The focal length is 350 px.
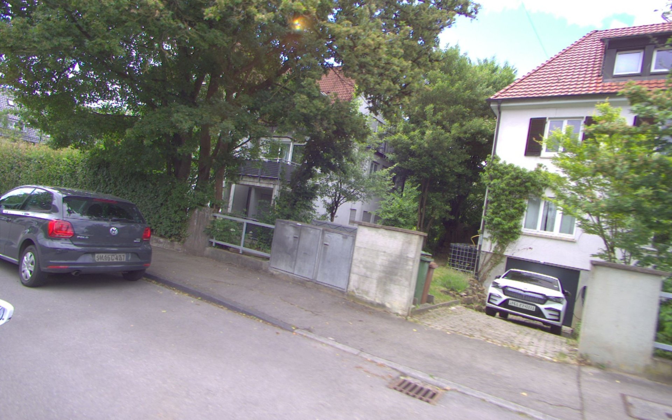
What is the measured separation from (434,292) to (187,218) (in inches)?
268

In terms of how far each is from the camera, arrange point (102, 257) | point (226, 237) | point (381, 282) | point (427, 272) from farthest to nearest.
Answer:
point (226, 237), point (427, 272), point (381, 282), point (102, 257)

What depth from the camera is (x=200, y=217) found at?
29.2ft

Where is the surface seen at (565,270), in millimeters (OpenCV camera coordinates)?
(8624, 1845, 13094)

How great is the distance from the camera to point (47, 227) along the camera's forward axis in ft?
15.9

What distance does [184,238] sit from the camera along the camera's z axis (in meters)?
9.12

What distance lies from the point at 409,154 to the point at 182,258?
1208cm

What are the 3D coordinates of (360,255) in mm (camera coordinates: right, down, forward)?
(438, 662, 6536)

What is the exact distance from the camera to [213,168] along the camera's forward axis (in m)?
8.96

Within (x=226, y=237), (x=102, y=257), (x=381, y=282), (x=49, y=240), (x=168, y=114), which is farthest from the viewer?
(x=226, y=237)

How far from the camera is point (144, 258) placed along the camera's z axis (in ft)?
19.1

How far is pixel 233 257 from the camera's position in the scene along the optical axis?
825 cm

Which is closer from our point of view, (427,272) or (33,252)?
(33,252)

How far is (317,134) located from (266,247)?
141 inches

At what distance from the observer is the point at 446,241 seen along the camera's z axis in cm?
2451

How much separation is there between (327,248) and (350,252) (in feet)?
1.76

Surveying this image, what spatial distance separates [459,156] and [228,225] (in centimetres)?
1268

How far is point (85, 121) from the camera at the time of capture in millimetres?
8454

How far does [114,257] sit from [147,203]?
4.70 m

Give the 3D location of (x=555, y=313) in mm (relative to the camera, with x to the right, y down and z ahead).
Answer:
(5423, 2248, 8577)

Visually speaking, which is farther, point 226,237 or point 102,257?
point 226,237

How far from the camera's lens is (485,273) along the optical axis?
1454 centimetres

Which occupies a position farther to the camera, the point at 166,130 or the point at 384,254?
the point at 166,130
